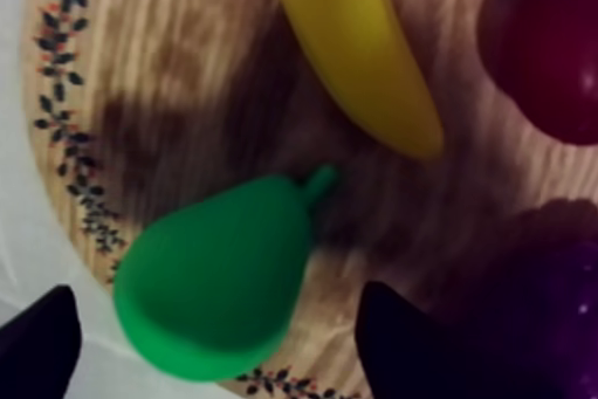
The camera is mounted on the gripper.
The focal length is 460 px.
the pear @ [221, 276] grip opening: 6 cm.
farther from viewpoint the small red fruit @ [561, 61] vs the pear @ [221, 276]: The pear.
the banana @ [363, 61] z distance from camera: 12 cm.
